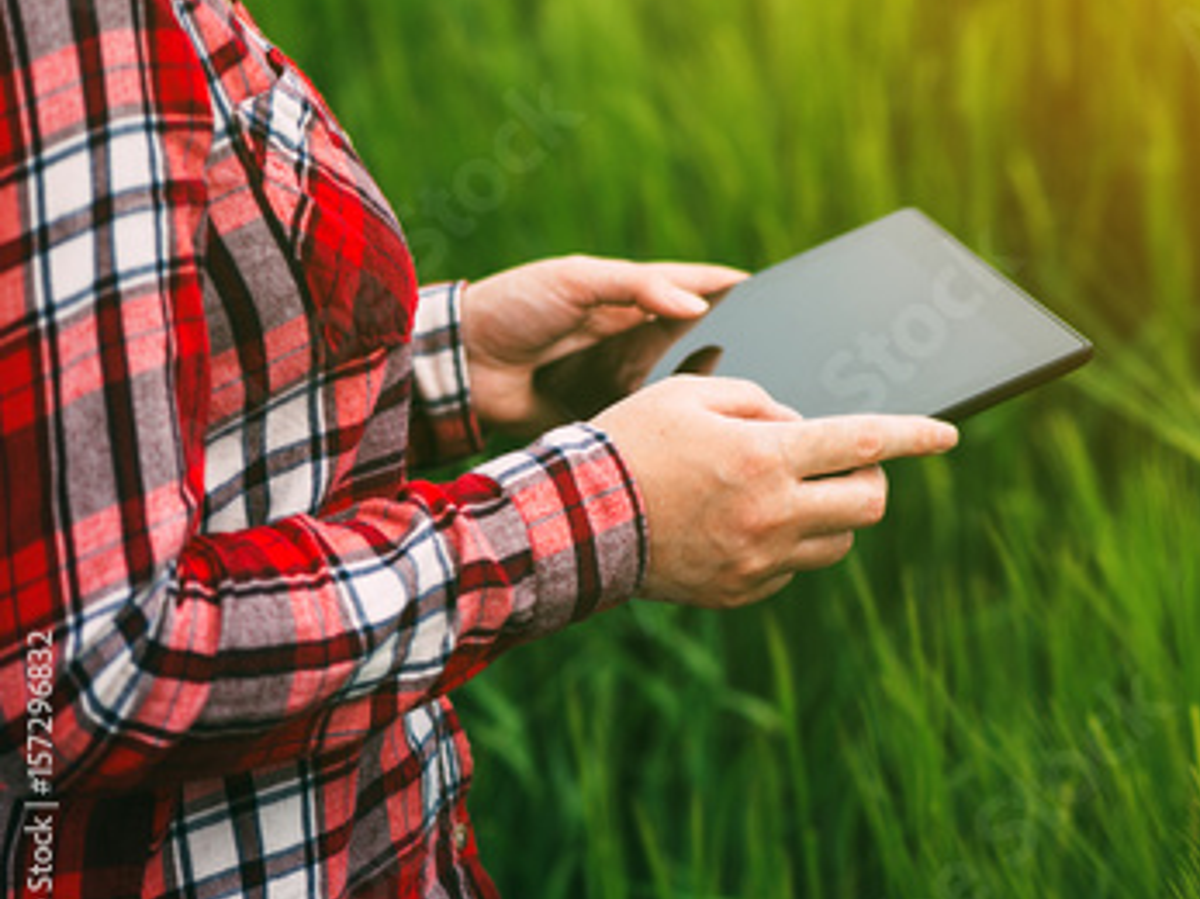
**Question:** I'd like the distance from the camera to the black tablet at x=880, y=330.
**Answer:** The black tablet at x=880, y=330 sits about 1.195 m away.

